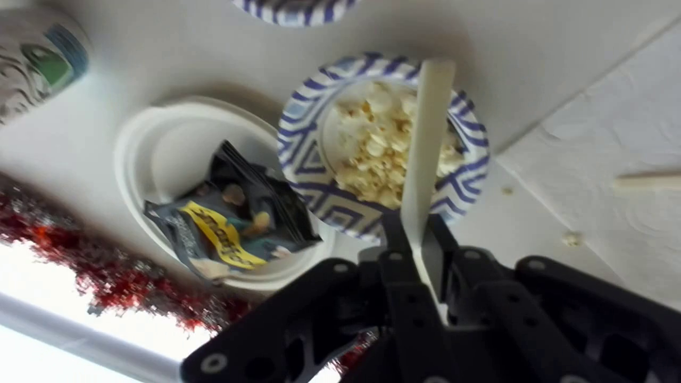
What's the z-distance of the popcorn bowl seen at x=307, y=159 from the camera? Write "N/A" for anything that's not in the picture.
312 millimeters
State how much farther from the camera pixel x=141, y=319 is than pixel x=341, y=85.
223 millimeters
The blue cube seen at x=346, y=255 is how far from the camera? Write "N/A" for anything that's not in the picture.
N/A
Tell me how far into the scene pixel x=370, y=270 sits, measured from the camera.
129 millimeters
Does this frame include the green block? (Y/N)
N
